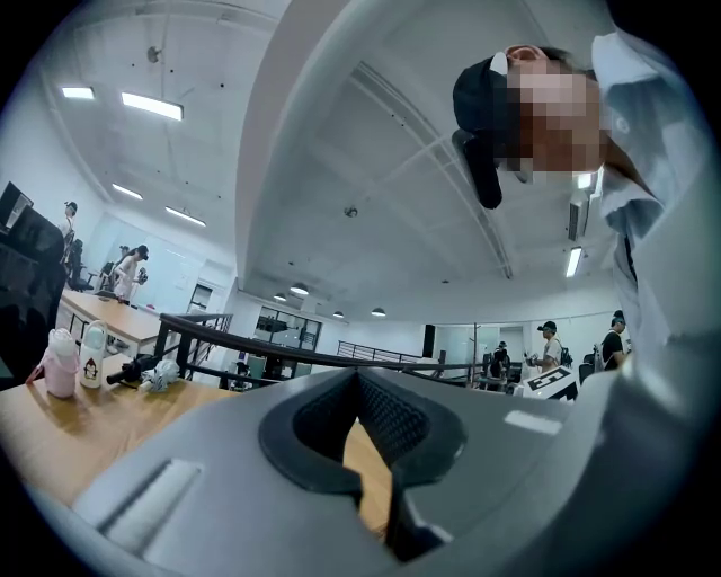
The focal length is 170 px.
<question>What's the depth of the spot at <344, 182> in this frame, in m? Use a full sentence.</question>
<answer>The spot at <344, 182> appears at a camera distance of 2.57m.</answer>
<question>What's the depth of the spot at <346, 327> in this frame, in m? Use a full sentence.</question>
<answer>The spot at <346, 327> appears at a camera distance of 6.00m.</answer>
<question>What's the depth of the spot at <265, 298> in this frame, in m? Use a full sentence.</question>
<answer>The spot at <265, 298> appears at a camera distance of 5.63m.</answer>
